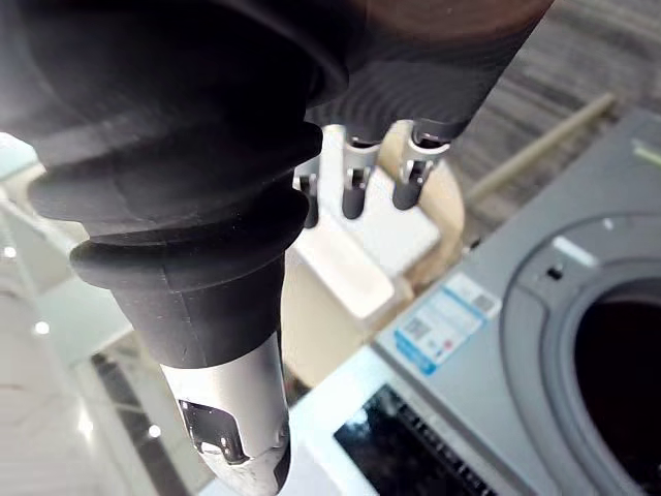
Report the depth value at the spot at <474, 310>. Approximately 36.4 centimeters.
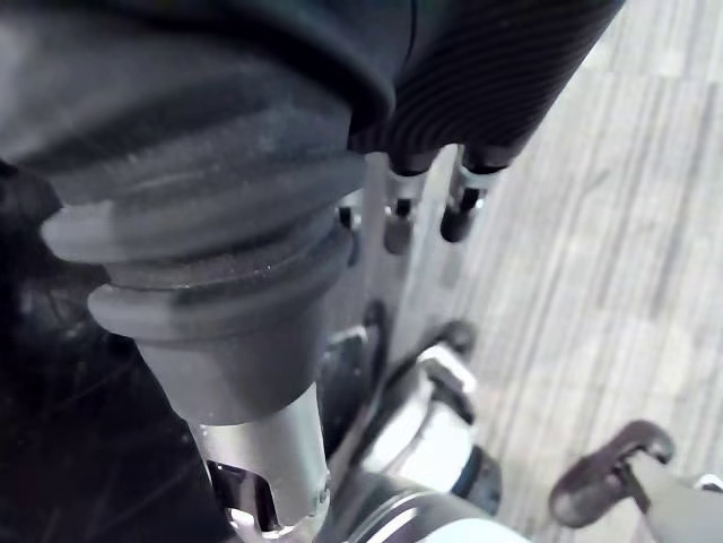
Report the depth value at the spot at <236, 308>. Approximately 5.2 centimeters.
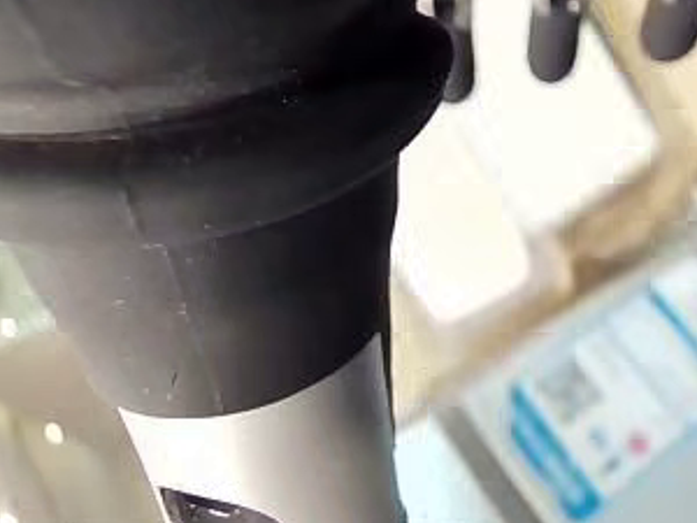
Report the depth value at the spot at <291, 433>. Approximately 7.1 centimeters.
